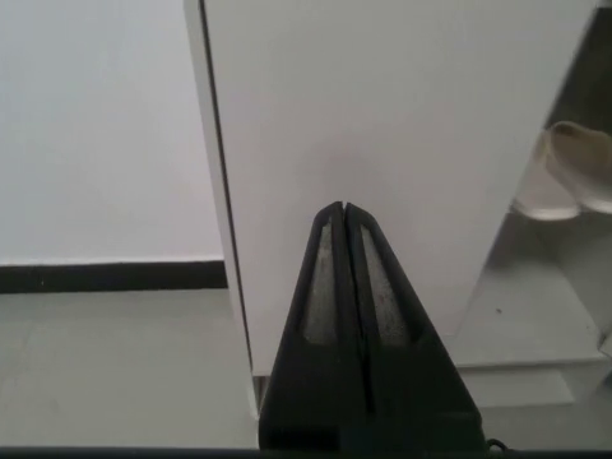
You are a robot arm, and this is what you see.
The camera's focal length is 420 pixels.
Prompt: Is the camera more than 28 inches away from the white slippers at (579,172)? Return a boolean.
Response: False

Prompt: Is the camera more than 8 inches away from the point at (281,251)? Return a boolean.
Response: True

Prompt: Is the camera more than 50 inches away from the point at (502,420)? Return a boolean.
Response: False

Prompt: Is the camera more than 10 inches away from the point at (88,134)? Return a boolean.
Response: True

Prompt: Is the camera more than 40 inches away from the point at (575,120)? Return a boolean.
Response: False

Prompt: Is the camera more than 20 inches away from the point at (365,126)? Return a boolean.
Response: False

